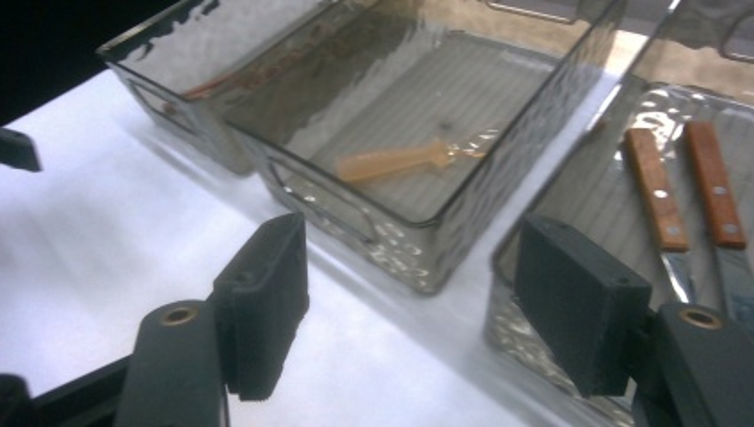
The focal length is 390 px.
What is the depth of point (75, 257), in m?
0.290
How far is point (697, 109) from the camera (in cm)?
28.0
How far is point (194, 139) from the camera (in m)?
0.316
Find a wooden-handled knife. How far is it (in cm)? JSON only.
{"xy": [710, 173], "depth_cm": 23.9}
